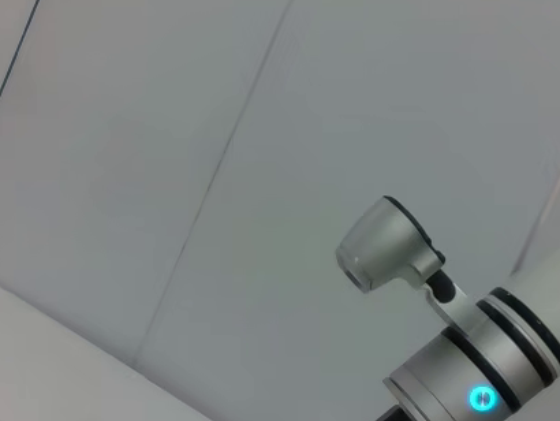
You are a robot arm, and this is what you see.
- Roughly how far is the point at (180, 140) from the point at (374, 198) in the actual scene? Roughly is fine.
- about 11 inches
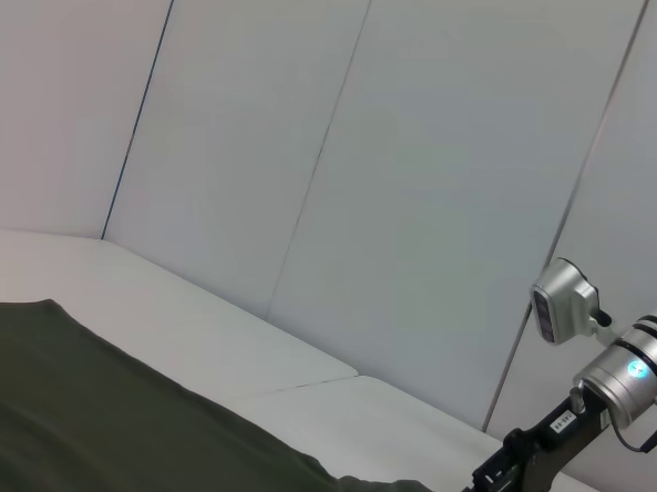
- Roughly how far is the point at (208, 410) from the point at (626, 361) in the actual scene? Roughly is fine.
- about 14 inches
